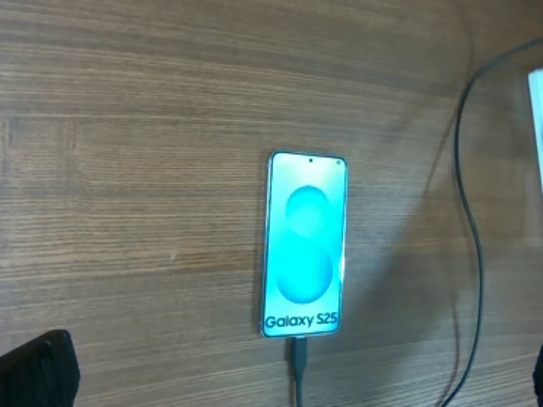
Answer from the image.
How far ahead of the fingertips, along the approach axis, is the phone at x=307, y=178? 276 millimetres
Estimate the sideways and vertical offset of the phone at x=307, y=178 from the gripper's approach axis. left by 3 millimetres / down by 90 millimetres
